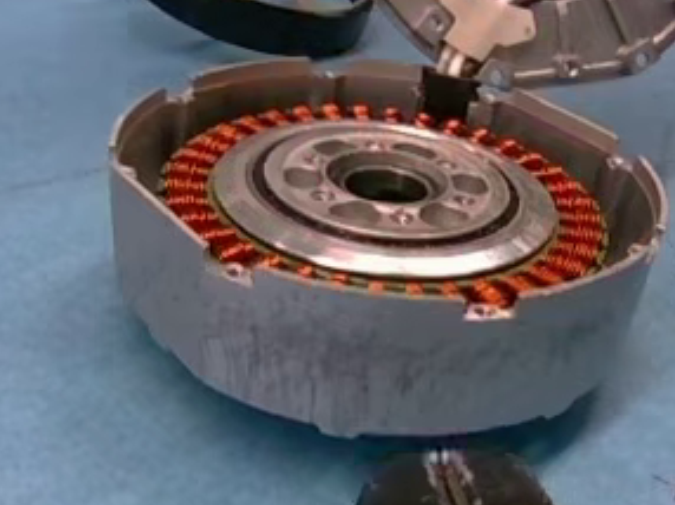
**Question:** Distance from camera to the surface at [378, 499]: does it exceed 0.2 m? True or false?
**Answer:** False

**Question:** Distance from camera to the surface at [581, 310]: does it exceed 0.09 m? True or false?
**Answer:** True

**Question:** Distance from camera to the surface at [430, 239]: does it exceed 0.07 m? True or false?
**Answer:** True

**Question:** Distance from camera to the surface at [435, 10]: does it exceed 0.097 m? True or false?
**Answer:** True

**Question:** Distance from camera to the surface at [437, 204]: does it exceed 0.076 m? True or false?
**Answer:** True

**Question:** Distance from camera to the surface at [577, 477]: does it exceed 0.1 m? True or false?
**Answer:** True

